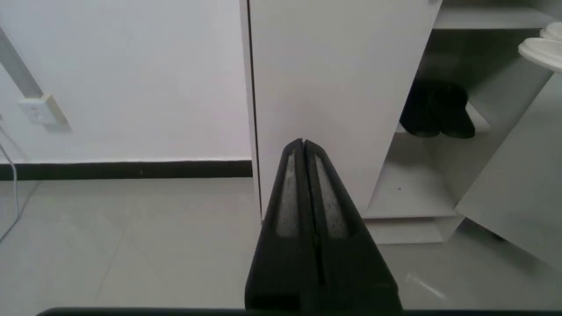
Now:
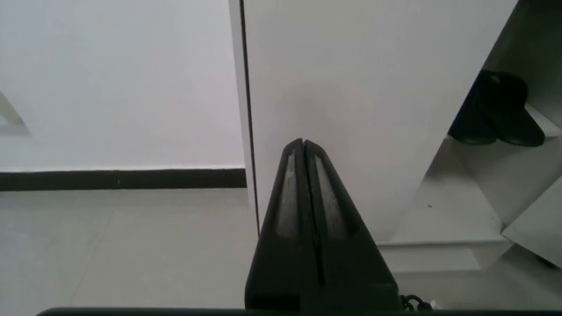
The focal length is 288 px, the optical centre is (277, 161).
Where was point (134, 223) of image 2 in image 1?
[157, 206]
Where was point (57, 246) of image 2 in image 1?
[94, 224]
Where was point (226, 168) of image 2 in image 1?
[233, 160]
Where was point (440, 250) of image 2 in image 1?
[409, 225]
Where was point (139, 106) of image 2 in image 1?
[163, 108]
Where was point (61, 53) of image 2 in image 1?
[104, 67]
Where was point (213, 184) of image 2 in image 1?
[222, 174]
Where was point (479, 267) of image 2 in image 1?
[441, 239]
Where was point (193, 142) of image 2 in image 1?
[206, 138]
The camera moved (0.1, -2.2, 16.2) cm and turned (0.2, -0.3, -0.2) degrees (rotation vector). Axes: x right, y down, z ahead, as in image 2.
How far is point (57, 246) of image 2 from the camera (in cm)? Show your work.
In image 1: (94, 224)
Lens distortion: small
With the camera's turn undone = (94, 224) rotated by (-0.2, 0.3, 0.2) degrees = (96, 224)
Parallax in x = 96 - 57 = 39 px
Pixels from centre = 96 - 277 = -181 px
Depth = (focal length * move right - pixels from centre * move ahead) / parallax = (288 * 0.1 - (-181) * 16.2) / 39 = (28.8 - (-2932.2)) / 39 = 2961 / 39 = 75.9 cm
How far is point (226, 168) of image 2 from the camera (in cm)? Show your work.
In image 1: (233, 160)
Lens distortion: small
With the camera's turn undone = (233, 160) rotated by (-0.2, 0.3, 0.2) degrees = (235, 161)
Parallax in x = 235 - 226 = 9 px, too small to triangulate
Estimated depth ≈ 84.4 cm
